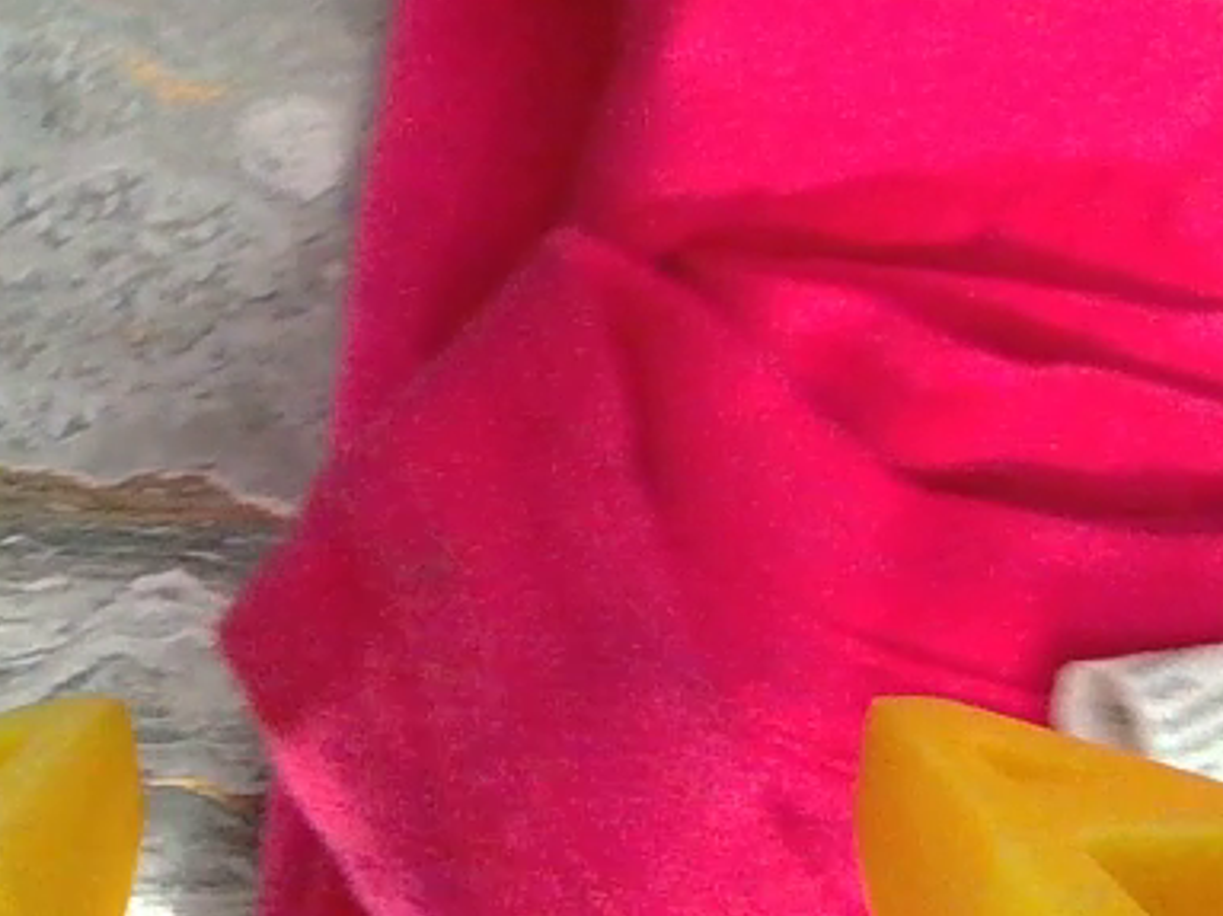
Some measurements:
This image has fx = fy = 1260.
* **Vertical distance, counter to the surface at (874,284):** 25 mm.
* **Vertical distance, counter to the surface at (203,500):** 0 mm.
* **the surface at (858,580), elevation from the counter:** 34 mm.
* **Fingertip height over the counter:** 42 mm.
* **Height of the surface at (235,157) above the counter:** 0 mm.
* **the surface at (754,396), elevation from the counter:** 31 mm.
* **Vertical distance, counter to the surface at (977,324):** 27 mm.
